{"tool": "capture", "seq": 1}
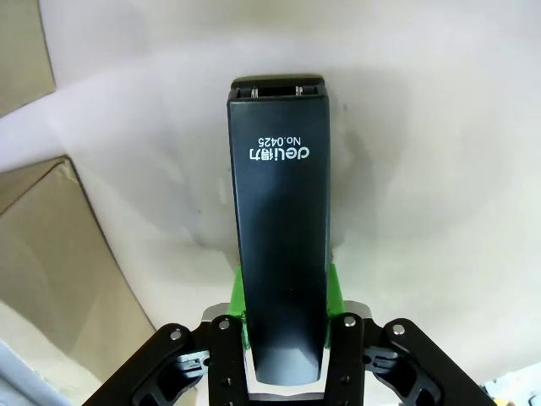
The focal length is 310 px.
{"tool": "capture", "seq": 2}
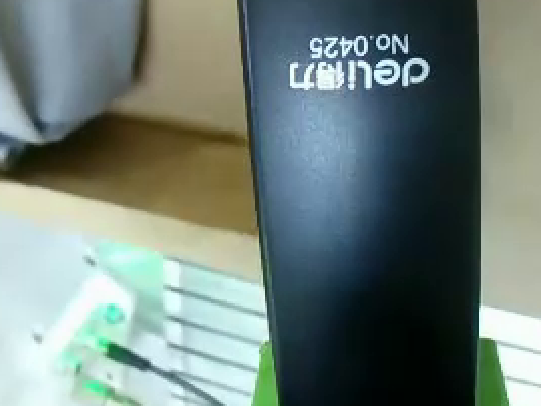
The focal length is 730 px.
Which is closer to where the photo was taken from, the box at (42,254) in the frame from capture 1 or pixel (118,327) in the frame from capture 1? The box at (42,254) in the frame from capture 1.
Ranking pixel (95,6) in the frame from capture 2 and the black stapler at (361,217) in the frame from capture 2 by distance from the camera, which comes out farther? Pixel (95,6) in the frame from capture 2.
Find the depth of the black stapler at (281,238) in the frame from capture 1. Around 9.7 centimeters.
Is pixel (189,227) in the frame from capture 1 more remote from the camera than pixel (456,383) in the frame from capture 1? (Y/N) Y.
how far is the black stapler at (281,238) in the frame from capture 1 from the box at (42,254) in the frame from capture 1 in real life Around 9.6 centimeters.
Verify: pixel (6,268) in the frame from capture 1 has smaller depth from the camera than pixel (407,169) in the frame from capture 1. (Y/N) Y.
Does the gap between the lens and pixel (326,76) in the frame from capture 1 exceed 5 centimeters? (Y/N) Y.
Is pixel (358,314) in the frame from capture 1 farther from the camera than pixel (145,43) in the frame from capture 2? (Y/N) N.
